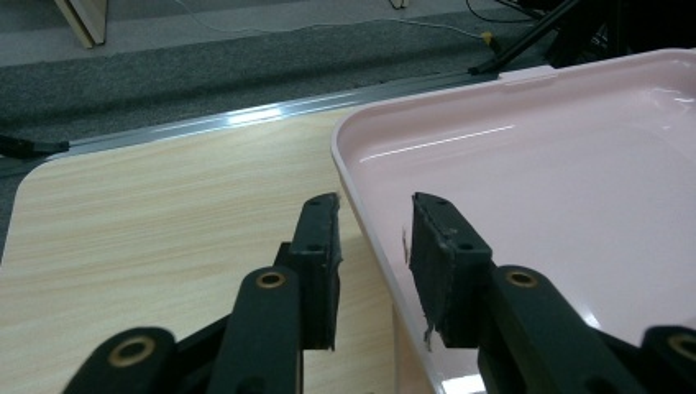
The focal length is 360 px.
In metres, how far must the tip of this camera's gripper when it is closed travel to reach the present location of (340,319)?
0.11

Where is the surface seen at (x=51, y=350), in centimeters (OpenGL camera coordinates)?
(-15.8, -8.2, -18.8)

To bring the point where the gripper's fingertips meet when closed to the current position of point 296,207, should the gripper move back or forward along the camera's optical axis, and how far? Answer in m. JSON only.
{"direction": "forward", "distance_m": 0.131}

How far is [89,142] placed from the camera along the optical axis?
1.02 m

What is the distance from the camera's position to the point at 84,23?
121.0 centimetres

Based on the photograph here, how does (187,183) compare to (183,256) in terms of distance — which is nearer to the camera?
(183,256)

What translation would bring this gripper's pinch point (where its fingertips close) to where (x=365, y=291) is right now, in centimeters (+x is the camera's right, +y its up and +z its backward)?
(0.1, -5.0, -10.4)

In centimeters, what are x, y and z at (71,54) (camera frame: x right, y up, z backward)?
(-96.7, 50.1, -123.5)

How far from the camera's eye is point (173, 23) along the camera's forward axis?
1.35 m

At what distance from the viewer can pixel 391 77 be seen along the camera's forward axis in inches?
49.39

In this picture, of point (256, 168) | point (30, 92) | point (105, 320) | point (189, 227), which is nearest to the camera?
point (105, 320)

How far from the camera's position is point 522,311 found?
0.197 ft

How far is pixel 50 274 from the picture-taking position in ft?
0.69

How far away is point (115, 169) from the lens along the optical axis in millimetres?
251

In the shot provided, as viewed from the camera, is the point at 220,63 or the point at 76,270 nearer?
the point at 76,270

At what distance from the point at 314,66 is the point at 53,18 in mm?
1017

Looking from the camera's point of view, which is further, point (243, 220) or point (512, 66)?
point (512, 66)

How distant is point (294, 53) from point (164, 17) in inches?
21.73

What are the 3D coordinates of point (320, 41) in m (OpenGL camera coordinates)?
(-0.100, 0.588, -1.336)

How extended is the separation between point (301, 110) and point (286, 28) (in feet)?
1.48

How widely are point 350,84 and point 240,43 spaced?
1.484ft

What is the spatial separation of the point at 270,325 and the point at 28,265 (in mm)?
236

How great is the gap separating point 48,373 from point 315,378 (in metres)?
0.14

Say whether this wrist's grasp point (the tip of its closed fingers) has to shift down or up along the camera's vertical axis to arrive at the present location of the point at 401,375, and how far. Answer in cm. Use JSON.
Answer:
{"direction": "down", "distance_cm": 8.8}

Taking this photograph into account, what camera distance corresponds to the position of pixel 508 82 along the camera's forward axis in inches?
7.60

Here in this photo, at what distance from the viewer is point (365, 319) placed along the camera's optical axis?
20.8 cm

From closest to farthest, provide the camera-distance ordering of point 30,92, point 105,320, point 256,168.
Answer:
1. point 105,320
2. point 256,168
3. point 30,92
